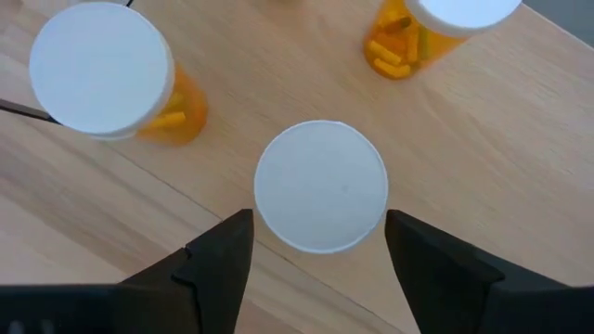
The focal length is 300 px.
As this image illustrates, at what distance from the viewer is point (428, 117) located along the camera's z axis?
172 millimetres

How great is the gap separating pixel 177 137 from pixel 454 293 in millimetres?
137

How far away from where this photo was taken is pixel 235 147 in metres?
0.168

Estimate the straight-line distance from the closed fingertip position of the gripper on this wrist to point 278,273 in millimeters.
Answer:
117

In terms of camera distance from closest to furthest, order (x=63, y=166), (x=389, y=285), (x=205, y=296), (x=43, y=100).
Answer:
(x=205, y=296), (x=43, y=100), (x=389, y=285), (x=63, y=166)

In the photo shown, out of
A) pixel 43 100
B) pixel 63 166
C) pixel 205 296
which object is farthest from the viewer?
pixel 63 166

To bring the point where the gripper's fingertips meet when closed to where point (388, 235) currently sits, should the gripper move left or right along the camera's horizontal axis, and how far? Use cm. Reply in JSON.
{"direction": "right", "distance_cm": 2.2}

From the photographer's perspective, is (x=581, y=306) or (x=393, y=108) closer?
(x=581, y=306)

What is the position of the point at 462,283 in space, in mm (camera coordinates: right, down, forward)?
(37, 25, 65)

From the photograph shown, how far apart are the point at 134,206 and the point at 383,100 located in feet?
0.590

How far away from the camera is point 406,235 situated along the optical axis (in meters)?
0.088

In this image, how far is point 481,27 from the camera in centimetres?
10.6

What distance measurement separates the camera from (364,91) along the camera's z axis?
171 millimetres

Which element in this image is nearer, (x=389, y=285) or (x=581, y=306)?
(x=581, y=306)

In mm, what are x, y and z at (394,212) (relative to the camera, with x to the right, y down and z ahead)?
(34, 15, 102)

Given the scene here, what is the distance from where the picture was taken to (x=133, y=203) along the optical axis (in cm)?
20.8

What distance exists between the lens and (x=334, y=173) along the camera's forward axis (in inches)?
4.04

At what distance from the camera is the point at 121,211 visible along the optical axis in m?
0.208

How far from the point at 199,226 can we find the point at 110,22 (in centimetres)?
14.0

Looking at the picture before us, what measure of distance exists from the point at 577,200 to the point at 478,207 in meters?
0.060

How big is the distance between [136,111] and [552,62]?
224 millimetres

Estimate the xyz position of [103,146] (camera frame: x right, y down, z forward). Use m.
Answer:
(-0.135, -0.016, 0.209)

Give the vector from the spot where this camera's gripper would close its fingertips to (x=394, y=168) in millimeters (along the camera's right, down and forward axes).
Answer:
(46, -19, 61)

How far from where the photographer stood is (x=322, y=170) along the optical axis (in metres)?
0.103

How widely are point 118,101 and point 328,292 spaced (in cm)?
17.6

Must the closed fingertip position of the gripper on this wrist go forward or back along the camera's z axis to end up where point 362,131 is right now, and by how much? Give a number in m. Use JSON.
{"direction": "forward", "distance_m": 0.061}

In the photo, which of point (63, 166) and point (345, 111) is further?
point (63, 166)
